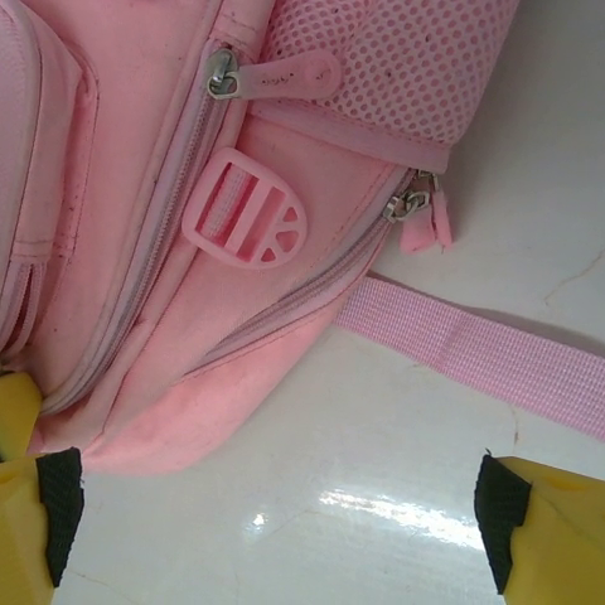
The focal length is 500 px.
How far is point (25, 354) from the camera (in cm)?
20.5
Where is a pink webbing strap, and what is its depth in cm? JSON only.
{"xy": [502, 366], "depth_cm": 17.9}
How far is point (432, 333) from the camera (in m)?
0.193
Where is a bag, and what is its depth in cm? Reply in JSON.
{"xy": [188, 316], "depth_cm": 17.9}
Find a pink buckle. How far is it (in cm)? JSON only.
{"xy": [246, 226], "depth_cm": 16.0}
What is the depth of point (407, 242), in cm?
19.5
